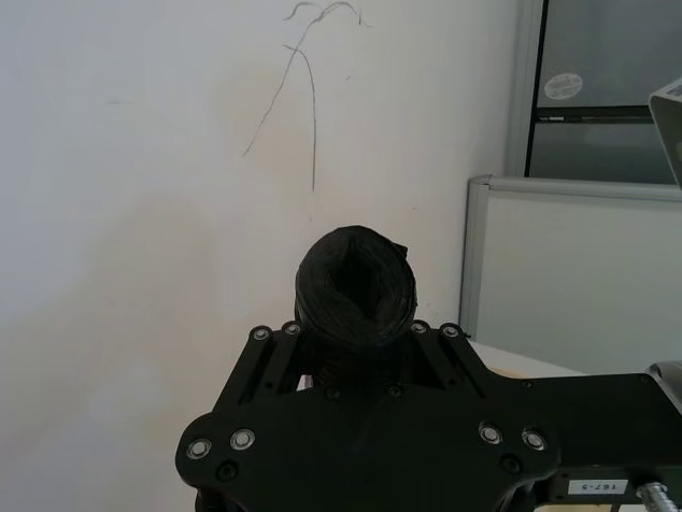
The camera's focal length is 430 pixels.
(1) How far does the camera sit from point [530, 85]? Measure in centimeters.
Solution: ~98.1 centimeters
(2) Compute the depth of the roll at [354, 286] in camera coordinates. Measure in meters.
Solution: ~0.154 meters
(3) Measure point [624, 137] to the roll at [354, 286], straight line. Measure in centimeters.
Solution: ~114.2 centimeters
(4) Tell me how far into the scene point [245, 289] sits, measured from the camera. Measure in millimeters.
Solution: ~297 millimeters
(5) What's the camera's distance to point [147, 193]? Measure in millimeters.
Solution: ~213 millimeters
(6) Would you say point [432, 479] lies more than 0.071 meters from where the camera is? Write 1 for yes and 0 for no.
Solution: 1
